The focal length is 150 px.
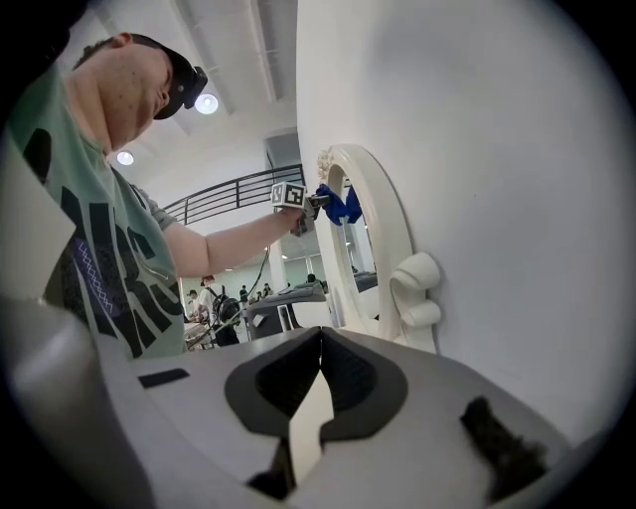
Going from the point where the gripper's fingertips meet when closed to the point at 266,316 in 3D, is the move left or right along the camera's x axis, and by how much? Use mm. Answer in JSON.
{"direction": "left", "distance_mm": 380}

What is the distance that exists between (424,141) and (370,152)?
15.0cm

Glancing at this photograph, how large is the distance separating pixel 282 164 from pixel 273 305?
3.66 meters

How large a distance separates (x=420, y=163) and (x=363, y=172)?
10.2 cm

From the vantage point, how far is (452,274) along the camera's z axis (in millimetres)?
137

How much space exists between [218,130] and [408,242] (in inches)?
202.46

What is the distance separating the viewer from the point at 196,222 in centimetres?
284.1

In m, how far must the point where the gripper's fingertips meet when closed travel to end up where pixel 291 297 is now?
1.04

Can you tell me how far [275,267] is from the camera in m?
2.71

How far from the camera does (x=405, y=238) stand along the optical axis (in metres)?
0.20

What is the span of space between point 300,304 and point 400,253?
96.5cm

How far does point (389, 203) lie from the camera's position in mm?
210

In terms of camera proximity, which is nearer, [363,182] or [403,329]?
[403,329]

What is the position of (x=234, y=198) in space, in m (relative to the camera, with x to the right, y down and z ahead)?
(-1.938, -1.225, 3.012)

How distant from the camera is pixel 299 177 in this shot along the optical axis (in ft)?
10.22

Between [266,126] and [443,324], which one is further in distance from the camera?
[266,126]

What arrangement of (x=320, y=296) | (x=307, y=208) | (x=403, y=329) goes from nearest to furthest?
(x=403, y=329)
(x=307, y=208)
(x=320, y=296)

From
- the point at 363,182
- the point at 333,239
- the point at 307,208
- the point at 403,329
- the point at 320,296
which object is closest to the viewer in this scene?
the point at 403,329

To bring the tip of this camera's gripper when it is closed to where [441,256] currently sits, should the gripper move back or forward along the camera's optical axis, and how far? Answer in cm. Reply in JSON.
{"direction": "forward", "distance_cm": 4.5}

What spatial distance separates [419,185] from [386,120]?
0.13 metres

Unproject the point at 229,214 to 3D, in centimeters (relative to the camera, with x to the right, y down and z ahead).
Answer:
(-193.0, -81.6, 285.6)

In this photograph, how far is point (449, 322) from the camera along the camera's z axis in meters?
0.14

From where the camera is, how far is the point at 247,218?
2836 millimetres

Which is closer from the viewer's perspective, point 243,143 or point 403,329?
point 403,329

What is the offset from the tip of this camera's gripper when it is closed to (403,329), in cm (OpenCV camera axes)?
(13.2, 6.2, 8.6)

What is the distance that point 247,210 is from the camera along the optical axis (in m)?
2.86

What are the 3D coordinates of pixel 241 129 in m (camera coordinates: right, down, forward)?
(-2.044, -3.224, 3.020)
